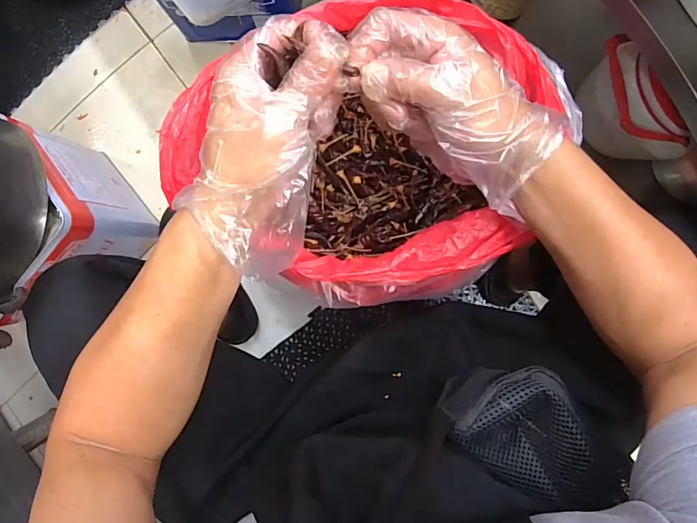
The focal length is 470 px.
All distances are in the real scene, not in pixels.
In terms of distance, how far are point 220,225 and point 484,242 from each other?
210 millimetres

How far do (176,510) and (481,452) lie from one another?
10.49 inches

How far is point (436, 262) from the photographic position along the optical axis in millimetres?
363

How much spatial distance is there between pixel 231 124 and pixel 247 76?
3.1cm

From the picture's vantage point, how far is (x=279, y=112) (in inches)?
9.63

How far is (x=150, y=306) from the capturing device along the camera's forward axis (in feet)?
0.900

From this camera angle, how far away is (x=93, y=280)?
1.214 ft

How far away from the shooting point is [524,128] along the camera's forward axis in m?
0.267

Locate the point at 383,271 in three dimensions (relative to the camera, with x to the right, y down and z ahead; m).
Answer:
(0.028, 0.008, 0.365)

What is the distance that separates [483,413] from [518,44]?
281 millimetres

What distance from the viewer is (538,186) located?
0.288 m

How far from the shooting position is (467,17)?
315 mm

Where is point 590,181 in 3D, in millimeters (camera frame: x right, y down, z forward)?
(162, -53, 276)

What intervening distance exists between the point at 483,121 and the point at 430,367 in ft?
0.899

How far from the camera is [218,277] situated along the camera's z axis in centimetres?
29.1

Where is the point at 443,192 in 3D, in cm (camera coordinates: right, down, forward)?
(8.1, -5.9, 38.7)

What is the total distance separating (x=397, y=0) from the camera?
0.313 metres
